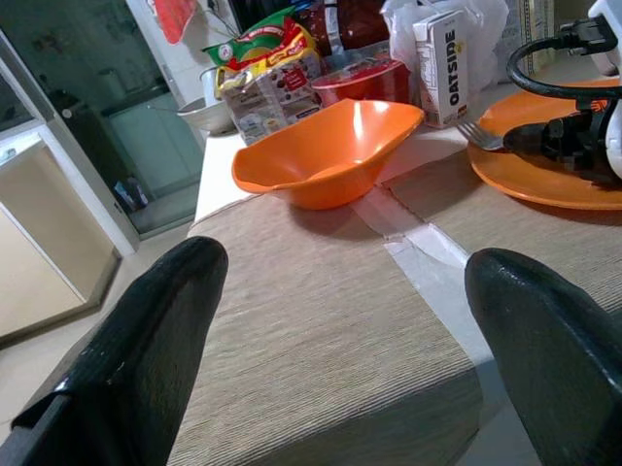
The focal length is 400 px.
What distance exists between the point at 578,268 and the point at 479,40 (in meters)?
0.322

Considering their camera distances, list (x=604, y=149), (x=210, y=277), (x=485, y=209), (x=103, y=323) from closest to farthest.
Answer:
(x=103, y=323) → (x=210, y=277) → (x=604, y=149) → (x=485, y=209)

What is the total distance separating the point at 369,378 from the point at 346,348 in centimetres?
2.7

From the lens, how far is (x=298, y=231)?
37.6 cm

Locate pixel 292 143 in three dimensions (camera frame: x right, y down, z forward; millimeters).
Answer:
(-24, -106, 467)

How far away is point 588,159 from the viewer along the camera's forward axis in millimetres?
273

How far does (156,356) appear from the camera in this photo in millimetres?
65

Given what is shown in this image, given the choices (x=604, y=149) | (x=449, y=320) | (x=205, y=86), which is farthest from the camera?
(x=205, y=86)

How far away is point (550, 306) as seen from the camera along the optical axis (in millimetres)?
70

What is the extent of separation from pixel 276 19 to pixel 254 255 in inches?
16.59

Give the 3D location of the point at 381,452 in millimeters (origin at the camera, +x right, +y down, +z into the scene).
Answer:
(39, 124, 219)

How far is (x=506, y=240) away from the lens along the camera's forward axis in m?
0.272

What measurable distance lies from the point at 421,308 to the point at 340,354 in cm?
5.8

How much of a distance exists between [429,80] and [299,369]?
363mm

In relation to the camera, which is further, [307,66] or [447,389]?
[307,66]

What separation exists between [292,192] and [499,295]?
0.262 m

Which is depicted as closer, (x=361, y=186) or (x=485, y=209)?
(x=485, y=209)

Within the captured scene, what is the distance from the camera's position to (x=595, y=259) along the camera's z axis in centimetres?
23.2

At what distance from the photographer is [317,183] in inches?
12.65

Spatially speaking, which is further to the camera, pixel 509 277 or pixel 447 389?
pixel 447 389

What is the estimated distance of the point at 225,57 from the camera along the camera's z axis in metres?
0.615

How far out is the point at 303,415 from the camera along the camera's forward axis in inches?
8.28

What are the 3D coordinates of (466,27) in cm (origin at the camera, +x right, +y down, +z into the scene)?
(17.1, -22.6, 43.0)
